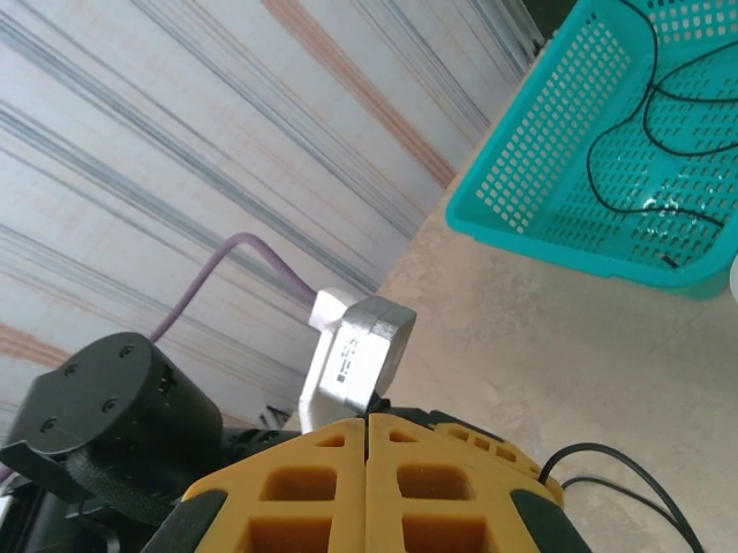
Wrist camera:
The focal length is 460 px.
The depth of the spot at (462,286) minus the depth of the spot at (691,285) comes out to 27.8cm.
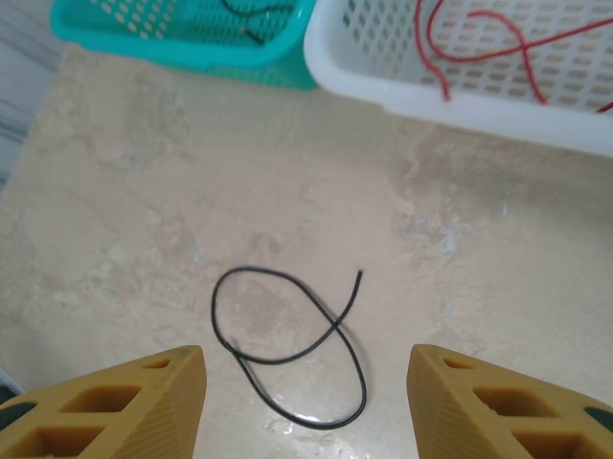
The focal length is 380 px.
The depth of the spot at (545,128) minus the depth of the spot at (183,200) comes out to -20.6cm.
